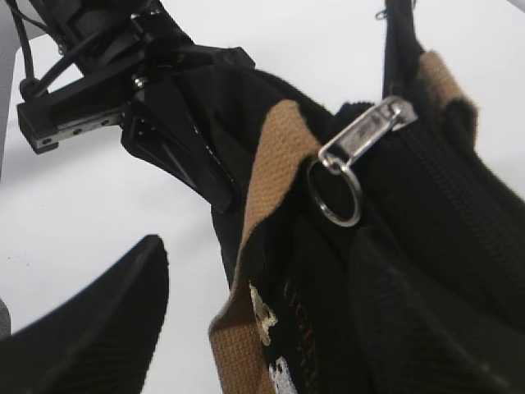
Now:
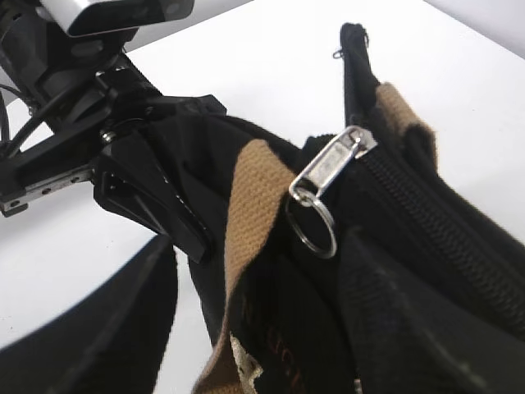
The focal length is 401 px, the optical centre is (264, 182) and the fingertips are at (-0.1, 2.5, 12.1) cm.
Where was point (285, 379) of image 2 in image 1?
[297, 332]
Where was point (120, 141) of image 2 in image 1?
[152, 87]
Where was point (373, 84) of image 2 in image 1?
[417, 51]
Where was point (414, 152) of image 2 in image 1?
[454, 128]
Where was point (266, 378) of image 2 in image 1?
[279, 328]
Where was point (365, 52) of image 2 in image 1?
[411, 14]
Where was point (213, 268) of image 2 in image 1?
[236, 219]
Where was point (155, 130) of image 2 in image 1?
[187, 78]
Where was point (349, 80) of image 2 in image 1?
[392, 46]
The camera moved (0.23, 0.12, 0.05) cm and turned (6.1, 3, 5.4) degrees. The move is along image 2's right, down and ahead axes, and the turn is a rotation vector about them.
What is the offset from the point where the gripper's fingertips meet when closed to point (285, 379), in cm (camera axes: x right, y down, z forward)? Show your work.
Same point in image 1: (297, 332)
Lens distortion: small
Corrected for the turn = (297, 332) rotated by (-6.1, -3, -5.4) degrees = (294, 379)
Parallax in x = 294 − 285 = 9 px, too small to triangulate
Depth by eye ≈ 16.5 cm
Right of the camera = (x − centre x) × depth ÷ focal length = (285 − 264) × 16.5 ÷ 401 = 0.9 cm
Down from the camera = (y − centre y) × depth ÷ focal length = (379 − 182) × 16.5 ÷ 401 = 8.1 cm
From the fingertips = (right, down, depth) − fingertips = (0.9, 8.1, 16.5) − (-0.1, 2.5, 12.1) = (1.0, 5.6, 4.4) cm
Between the fingers? no
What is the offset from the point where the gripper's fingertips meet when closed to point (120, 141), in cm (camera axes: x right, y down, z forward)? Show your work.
Same point in image 1: (152, 87)
Lens distortion: small
Corrected for the turn = (152, 87) rotated by (-6.1, -3, -5.4) degrees = (125, 142)
Parallax in x = 125 − 120 = 5 px, too small to triangulate
Depth by eye ≈ 19.5 cm
Right of the camera = (x − centre x) × depth ÷ focal length = (120 − 264) × 19.5 ÷ 401 = -7.0 cm
Down from the camera = (y − centre y) × depth ÷ focal length = (141 − 182) × 19.5 ÷ 401 = -2.0 cm
From the fingertips = (right, down, depth) − fingertips = (-7.0, -2.0, 19.5) − (-0.1, 2.5, 12.1) = (-6.9, -4.5, 7.4) cm
Between the fingers? no
